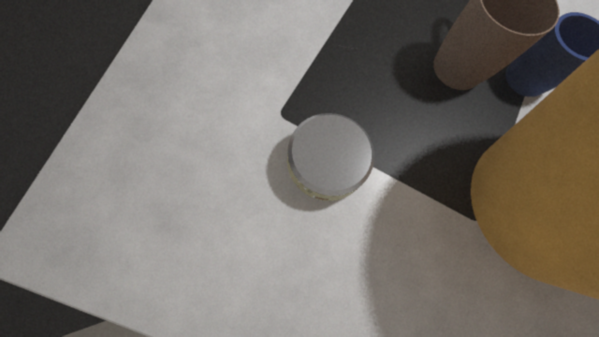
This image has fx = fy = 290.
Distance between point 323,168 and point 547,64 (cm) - 26.2 centimetres
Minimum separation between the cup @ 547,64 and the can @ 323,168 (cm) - 20.4 centimetres
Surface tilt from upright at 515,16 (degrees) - 2°
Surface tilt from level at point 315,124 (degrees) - 1°
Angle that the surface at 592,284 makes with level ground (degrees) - 80°
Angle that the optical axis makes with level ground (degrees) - 73°
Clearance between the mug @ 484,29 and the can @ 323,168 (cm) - 13.0 centimetres
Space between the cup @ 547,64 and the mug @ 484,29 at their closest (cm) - 1.9 centimetres
